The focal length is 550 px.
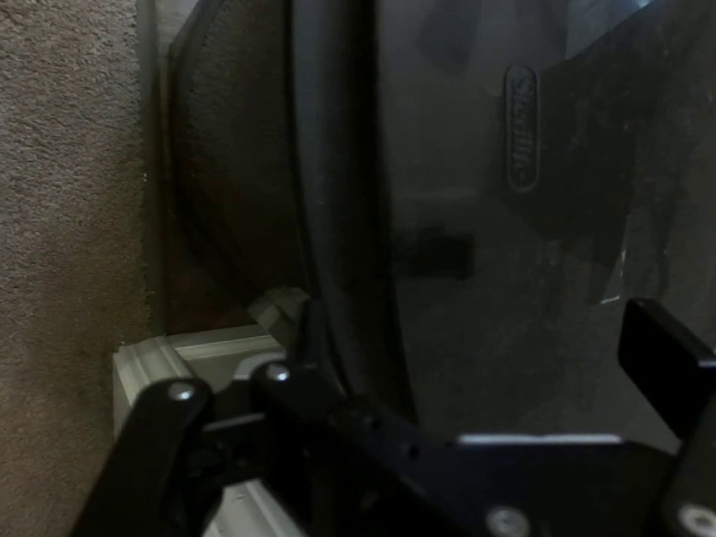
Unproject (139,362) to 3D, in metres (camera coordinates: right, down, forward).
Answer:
(-0.255, 0.109, 0.646)

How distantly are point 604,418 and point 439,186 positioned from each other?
13.6 centimetres

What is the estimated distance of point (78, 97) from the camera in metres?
0.630

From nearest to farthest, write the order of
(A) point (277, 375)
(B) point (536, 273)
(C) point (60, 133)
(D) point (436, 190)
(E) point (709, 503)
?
(E) point (709, 503) → (A) point (277, 375) → (D) point (436, 190) → (B) point (536, 273) → (C) point (60, 133)

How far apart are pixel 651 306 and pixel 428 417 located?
92 millimetres

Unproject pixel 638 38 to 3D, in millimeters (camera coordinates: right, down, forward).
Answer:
(107, -88, 206)

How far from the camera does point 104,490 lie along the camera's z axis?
8.4cm

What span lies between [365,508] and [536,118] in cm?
15.2

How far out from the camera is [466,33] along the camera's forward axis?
0.581 ft

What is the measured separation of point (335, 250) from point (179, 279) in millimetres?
574

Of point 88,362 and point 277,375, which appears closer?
point 277,375

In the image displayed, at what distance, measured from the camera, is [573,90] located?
0.640 ft

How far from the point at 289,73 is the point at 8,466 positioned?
68.2 cm

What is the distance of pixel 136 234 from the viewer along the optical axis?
0.681 metres

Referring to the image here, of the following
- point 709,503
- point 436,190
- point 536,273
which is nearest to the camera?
point 709,503

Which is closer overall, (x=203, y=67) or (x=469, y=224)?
(x=469, y=224)

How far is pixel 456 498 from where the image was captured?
0.072 m

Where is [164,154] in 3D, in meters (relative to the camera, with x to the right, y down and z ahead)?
(-0.238, -0.140, 0.684)

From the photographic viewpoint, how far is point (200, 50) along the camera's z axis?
0.632 metres

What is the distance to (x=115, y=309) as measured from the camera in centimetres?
68.2

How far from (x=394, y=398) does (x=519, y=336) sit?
0.177 ft

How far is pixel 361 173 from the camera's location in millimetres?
180

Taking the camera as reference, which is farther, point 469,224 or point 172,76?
point 172,76
